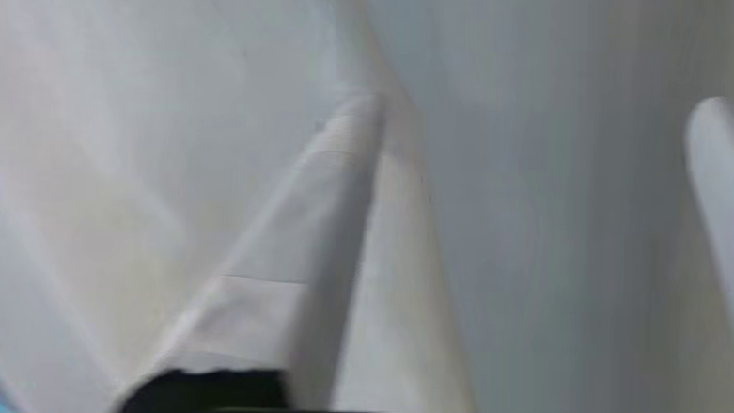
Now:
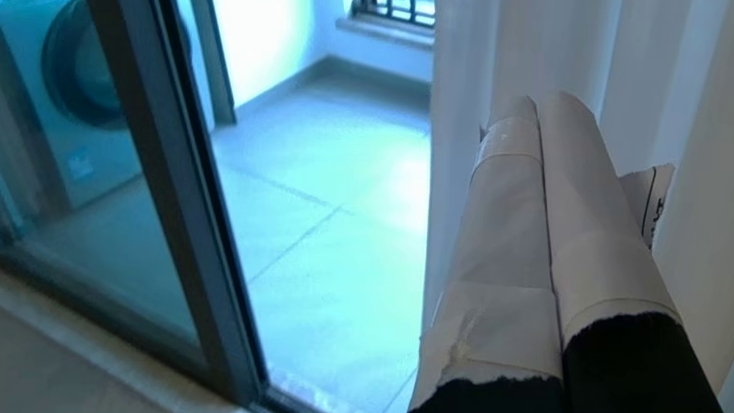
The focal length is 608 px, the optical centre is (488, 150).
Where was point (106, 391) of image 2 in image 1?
out of view
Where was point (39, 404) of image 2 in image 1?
out of view
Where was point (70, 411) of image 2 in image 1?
out of view
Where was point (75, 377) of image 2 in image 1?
out of view
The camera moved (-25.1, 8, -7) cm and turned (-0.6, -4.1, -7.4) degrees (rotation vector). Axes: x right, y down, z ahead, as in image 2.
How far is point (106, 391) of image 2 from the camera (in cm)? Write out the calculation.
In image 1: out of view, so can't triangulate
Estimated depth ≈ 136.5 cm
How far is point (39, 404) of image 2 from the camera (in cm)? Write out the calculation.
In image 1: out of view, so can't triangulate
Estimated depth ≈ 133.6 cm
